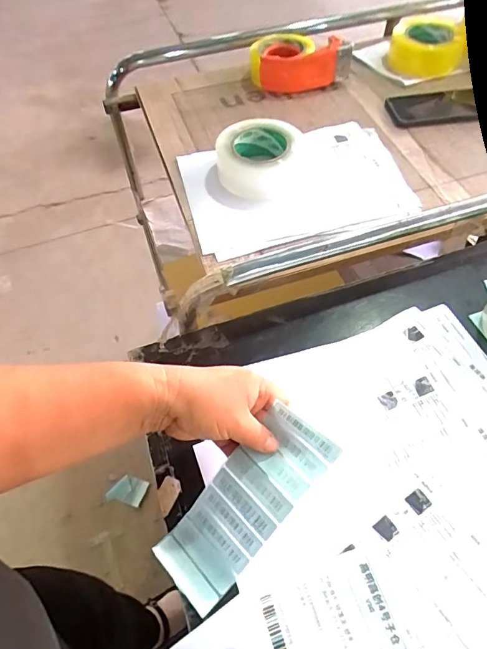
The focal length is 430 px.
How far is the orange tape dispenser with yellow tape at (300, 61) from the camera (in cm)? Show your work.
Endpoints: (249, 64), (348, 64)
Actual size ≈ 17.1 cm
Apparent size = 348 - 249 = 99 px
Distance = focal length * actual size / apparent size = 430 * 17.1 / 99 = 74.3 cm
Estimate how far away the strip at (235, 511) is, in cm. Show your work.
Endpoints: (311, 425), (177, 587)
Actual size ≈ 18.7 cm
Apparent size = sqrt((311 - 177)^2 + (587 - 425)^2) = 210 px
Distance = focal length * actual size / apparent size = 430 * 18.7 / 210 = 38.3 cm
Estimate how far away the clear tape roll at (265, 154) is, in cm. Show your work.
Endpoints: (215, 154), (304, 154)
Actual size ≈ 13.0 cm
Apparent size = 304 - 215 = 89 px
Distance = focal length * actual size / apparent size = 430 * 13.0 / 89 = 62.8 cm
